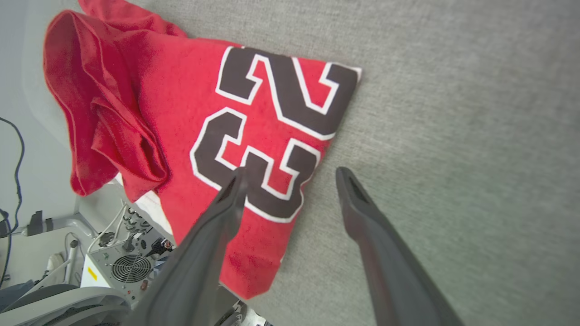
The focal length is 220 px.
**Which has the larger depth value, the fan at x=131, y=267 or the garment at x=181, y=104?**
The fan.

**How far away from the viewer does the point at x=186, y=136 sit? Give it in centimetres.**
14.5 cm.

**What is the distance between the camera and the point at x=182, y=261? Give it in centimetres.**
6.2 cm.

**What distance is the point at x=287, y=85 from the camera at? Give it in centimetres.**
11.6 cm.

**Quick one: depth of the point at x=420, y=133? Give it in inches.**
4.2 in.

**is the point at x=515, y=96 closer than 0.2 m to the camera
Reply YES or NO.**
YES.

